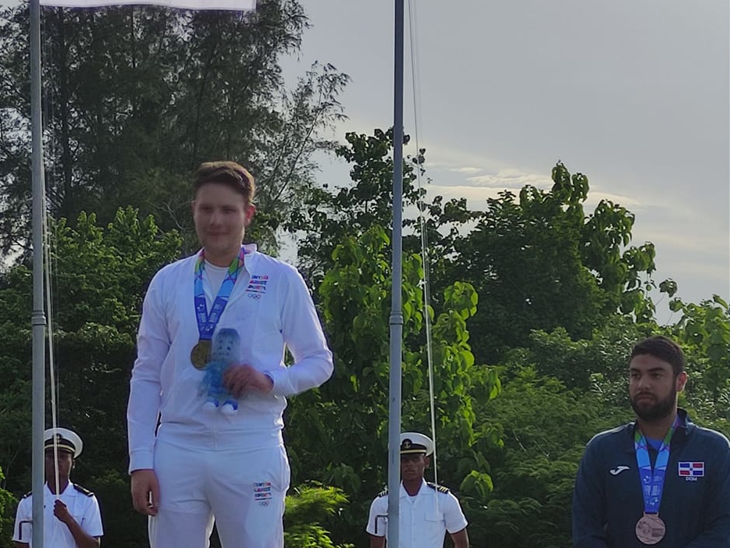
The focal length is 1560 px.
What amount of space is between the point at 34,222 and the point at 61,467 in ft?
7.10

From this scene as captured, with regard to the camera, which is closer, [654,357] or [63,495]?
[654,357]

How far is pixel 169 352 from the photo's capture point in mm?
5543

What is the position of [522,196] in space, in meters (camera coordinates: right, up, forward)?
(4.46, 2.19, 44.45)

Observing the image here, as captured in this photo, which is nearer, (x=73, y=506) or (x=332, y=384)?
(x=73, y=506)

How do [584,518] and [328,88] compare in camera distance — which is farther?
[328,88]

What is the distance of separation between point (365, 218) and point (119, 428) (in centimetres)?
796

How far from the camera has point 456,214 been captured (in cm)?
4384

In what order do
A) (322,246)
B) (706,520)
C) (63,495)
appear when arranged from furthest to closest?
(322,246), (63,495), (706,520)

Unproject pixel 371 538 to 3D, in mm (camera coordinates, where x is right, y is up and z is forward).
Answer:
(49, -2028, 11872)

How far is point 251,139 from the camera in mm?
38275

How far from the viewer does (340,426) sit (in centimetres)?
2653

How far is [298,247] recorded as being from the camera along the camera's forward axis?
3594cm

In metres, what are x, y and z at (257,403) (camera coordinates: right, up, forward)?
(-0.38, -0.45, 5.40)

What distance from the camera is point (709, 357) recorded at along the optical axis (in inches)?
1521

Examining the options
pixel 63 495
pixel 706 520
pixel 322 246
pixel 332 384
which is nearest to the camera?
pixel 706 520

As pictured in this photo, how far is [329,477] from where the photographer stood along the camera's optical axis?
26761 mm

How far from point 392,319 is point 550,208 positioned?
3384cm

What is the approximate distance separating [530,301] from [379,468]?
17.6m

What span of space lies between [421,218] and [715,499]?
55.4 ft

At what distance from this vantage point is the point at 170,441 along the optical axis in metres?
5.42

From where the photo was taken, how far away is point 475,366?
33298 mm

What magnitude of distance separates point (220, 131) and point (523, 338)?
10385 millimetres
